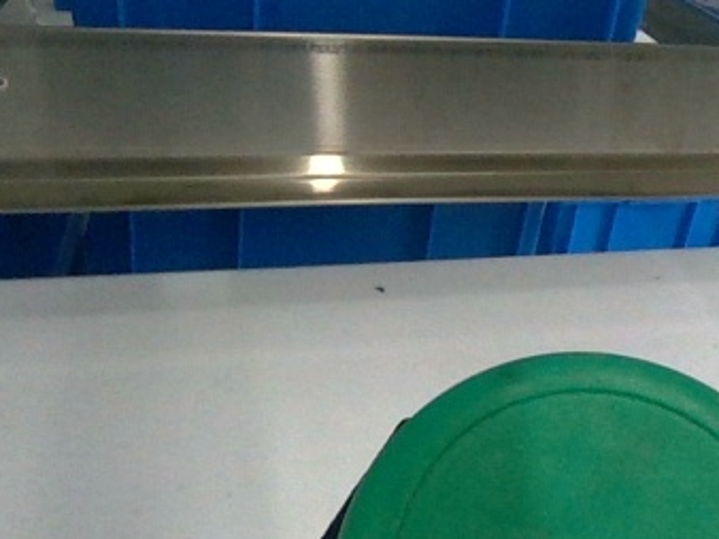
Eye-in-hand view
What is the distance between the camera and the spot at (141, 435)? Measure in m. 0.457
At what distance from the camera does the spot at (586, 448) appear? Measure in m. 0.069
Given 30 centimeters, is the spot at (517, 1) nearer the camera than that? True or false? false
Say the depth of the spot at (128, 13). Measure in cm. 43.6
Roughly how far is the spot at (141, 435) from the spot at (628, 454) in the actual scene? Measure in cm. 41.6
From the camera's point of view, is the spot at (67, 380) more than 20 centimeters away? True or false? true
